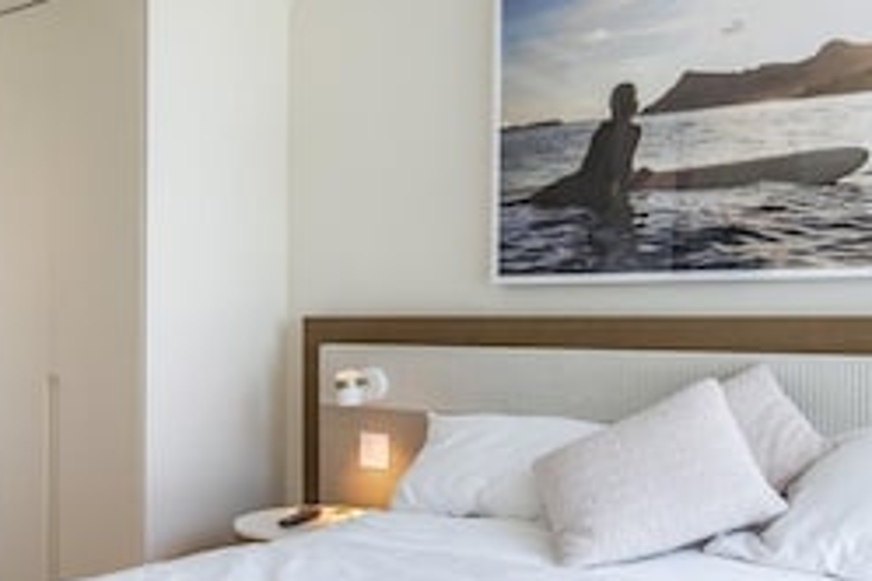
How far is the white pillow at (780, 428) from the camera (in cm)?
248.2
